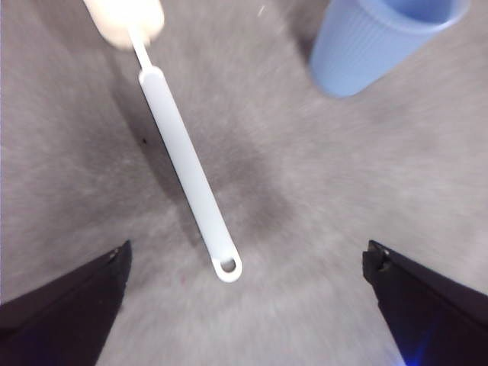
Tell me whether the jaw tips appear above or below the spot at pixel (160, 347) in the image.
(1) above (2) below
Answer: 1
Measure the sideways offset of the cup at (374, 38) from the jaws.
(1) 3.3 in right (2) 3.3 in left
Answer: 1
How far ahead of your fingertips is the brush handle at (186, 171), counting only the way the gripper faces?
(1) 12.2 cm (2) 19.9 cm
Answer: 1
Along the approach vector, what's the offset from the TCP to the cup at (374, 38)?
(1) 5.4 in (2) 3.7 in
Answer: 1
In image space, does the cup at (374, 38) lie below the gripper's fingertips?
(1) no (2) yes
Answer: 1
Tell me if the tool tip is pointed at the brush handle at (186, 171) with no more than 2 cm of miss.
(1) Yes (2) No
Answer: 2
